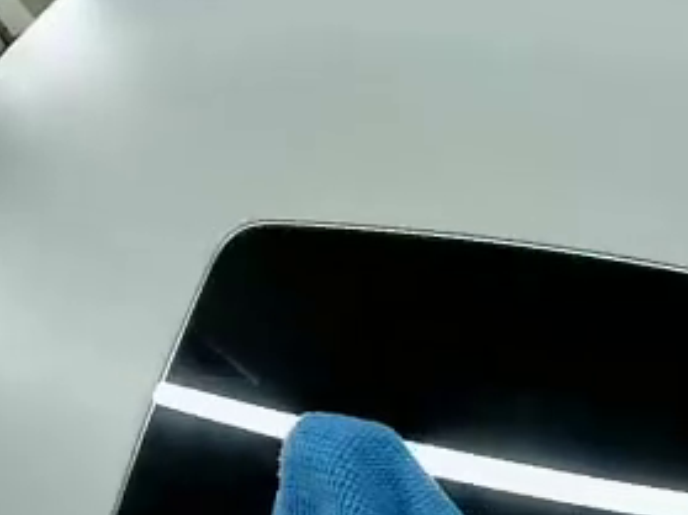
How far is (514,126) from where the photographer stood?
0.678 ft

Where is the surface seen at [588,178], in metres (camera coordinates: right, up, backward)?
(0.092, 0.033, -0.182)

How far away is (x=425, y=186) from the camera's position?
7.87 inches

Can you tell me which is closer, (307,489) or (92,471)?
(307,489)

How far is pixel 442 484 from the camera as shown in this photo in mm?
133

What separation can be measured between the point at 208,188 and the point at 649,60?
223 millimetres

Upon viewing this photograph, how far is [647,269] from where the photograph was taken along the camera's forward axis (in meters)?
0.152

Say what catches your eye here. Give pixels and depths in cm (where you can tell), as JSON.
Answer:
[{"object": "dark mirror", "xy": [565, 375]}, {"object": "blue cleaning cloth", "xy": [356, 513], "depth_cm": 11.3}]

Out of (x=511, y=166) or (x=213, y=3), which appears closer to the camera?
(x=511, y=166)

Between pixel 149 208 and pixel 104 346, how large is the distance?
7.4cm

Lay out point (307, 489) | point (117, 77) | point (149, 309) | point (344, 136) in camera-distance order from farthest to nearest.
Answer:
1. point (117, 77)
2. point (344, 136)
3. point (149, 309)
4. point (307, 489)

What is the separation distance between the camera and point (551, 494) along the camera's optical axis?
12.3 cm

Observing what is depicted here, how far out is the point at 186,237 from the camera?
8.77 inches

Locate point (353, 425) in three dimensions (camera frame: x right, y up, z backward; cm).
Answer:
(0.3, -4.4, -13.3)

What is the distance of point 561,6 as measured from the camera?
253mm

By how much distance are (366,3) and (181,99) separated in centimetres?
12.6

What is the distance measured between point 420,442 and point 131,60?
350mm

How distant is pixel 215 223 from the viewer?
0.728 ft
